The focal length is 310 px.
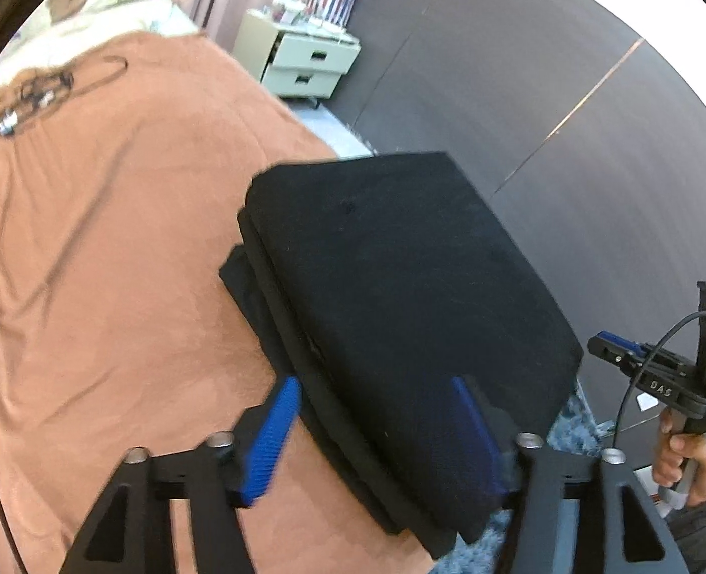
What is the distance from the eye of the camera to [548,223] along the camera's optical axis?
2.741ft

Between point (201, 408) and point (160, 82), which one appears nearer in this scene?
point (201, 408)

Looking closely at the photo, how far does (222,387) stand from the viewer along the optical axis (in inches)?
8.07

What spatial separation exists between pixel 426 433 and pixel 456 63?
1125mm

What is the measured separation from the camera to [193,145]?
11.45 inches

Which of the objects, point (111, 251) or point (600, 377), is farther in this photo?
point (600, 377)

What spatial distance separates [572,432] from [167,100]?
4.764 feet

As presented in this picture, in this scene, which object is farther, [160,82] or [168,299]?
[160,82]

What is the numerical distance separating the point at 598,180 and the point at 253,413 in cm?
102.0

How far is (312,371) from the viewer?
196 mm

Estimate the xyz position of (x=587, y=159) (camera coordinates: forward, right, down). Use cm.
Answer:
(66.3, 68.8, -39.2)

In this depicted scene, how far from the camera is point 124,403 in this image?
0.163 meters

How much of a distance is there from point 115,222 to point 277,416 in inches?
10.18

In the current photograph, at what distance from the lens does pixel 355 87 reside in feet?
3.694

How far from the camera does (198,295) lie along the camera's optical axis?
232 millimetres

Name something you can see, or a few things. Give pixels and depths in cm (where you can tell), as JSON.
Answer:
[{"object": "orange bedspread", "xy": [109, 231], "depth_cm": 21.4}, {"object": "pants", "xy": [400, 301]}]

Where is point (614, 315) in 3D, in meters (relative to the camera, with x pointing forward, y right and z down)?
(0.754, 0.871, 0.086)

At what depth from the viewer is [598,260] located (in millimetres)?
749
